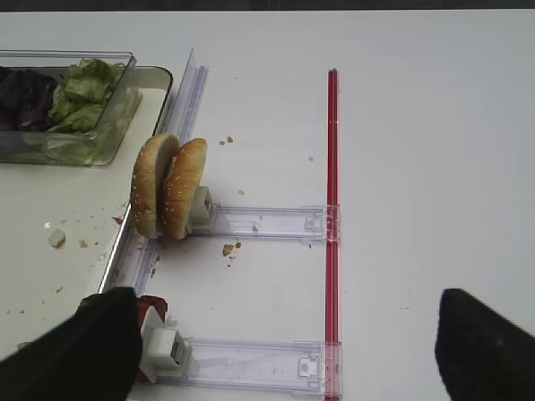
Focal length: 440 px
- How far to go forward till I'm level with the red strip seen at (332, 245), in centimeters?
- Something like 24.6 centimeters.
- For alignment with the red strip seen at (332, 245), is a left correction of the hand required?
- no
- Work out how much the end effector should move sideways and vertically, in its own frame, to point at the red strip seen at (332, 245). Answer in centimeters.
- The gripper should go 4.0 centimeters to the right and 10.5 centimeters down.
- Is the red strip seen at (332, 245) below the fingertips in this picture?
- No.
